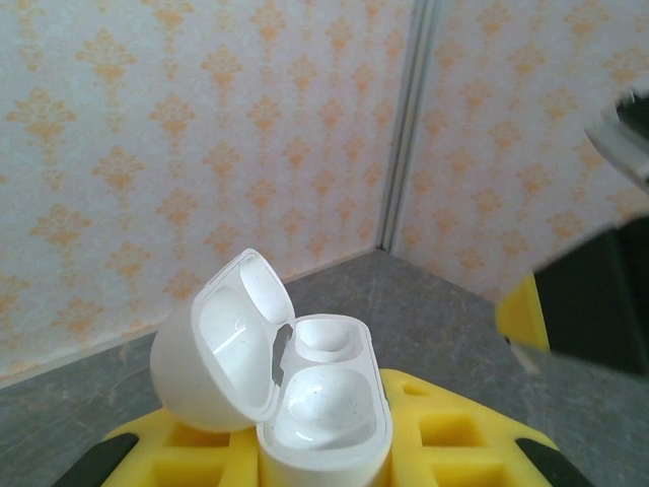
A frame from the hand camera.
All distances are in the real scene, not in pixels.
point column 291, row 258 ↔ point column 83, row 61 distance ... 45 centimeters
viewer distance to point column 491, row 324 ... 65 centimeters
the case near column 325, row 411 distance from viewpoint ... 7 centimeters
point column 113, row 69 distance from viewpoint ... 44 centimeters
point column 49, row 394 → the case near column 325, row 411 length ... 50 centimeters
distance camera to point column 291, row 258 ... 76 centimeters
